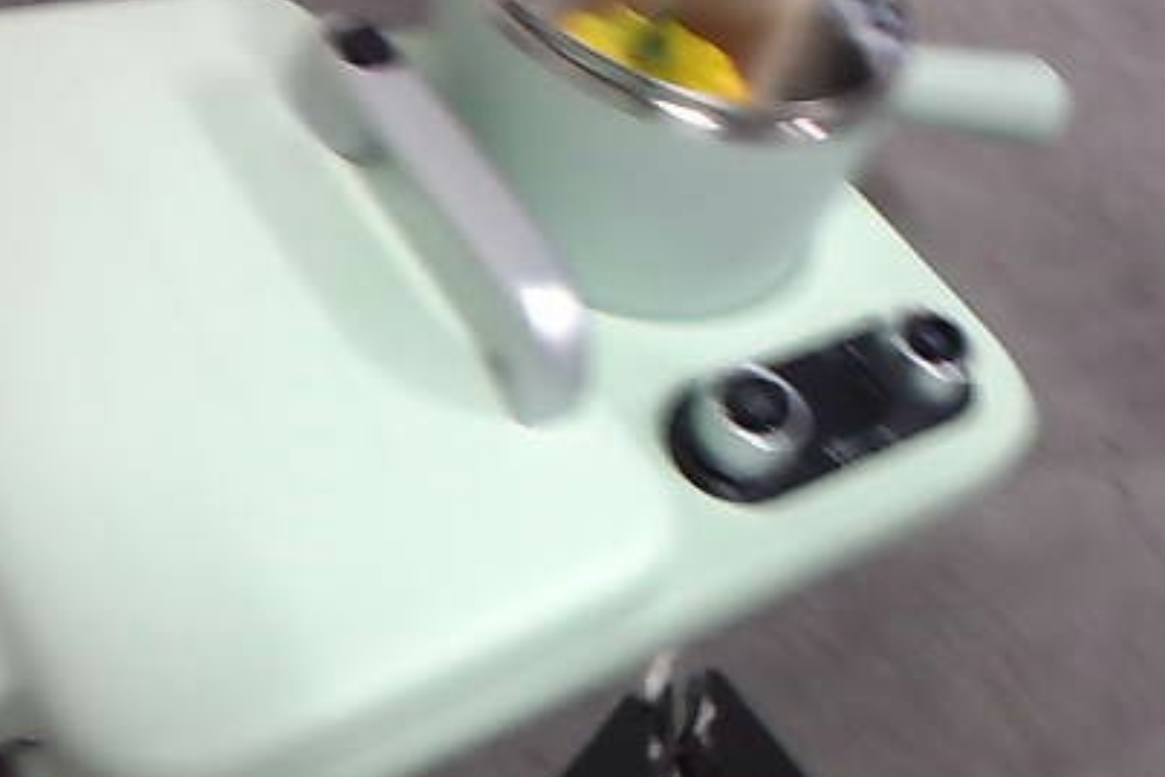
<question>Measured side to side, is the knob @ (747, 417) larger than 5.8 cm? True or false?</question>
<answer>false</answer>
